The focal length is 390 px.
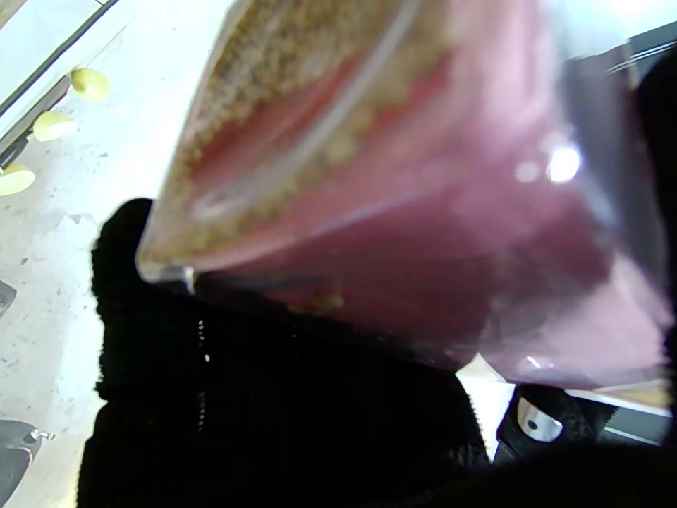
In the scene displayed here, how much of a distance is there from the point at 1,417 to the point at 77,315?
0.131 meters

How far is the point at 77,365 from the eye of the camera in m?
0.478

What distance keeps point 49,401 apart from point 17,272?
0.509ft

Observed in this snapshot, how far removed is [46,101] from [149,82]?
128 mm

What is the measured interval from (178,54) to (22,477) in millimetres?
585

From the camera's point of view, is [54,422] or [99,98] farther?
[99,98]

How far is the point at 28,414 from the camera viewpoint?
1.487ft

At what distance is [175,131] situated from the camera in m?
0.566

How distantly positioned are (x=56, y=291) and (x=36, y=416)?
5.71 inches

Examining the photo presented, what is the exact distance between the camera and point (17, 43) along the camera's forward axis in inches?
18.69

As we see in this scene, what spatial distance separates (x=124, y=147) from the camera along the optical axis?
52.8 cm

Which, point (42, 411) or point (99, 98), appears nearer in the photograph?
point (42, 411)

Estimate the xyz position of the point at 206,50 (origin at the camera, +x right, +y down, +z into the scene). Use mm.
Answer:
(-205, -319, 608)

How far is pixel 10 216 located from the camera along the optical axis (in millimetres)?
458

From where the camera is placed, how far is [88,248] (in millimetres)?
491

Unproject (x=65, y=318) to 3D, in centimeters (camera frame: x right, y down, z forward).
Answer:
(-32.8, 7.7, 47.4)

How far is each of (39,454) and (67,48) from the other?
0.507m

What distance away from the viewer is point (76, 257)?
19.07 inches

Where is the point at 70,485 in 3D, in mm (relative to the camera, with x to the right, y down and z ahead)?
(-322, 279, 472)

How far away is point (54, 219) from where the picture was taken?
1.568 ft
